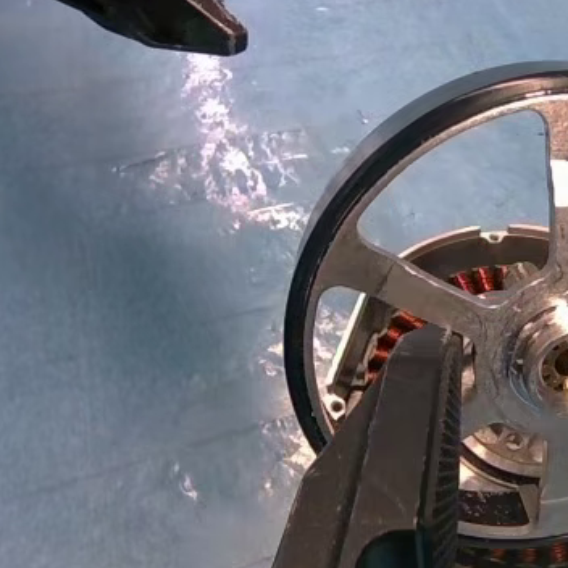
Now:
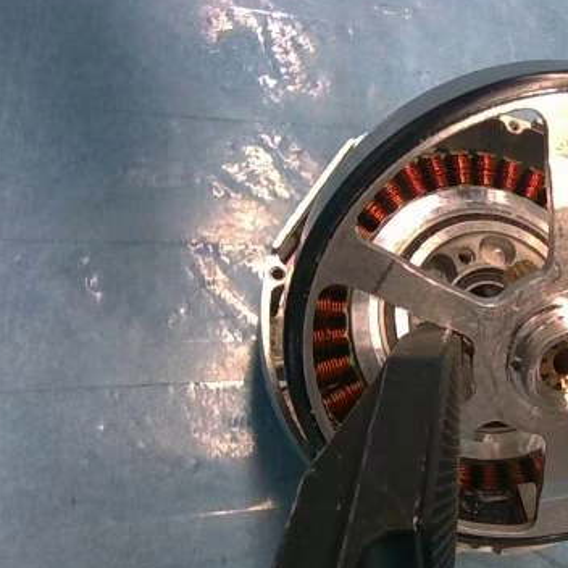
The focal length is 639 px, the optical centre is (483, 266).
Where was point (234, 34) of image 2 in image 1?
[249, 235]
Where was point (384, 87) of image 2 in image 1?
[386, 235]
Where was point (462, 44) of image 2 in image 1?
[435, 175]
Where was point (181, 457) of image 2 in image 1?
out of view
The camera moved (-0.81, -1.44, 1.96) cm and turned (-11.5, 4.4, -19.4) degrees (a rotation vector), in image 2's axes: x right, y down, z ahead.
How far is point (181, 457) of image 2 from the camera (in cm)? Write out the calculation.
Match in image 1: out of view, so can't triangulate
Estimated depth: about 13.3 cm
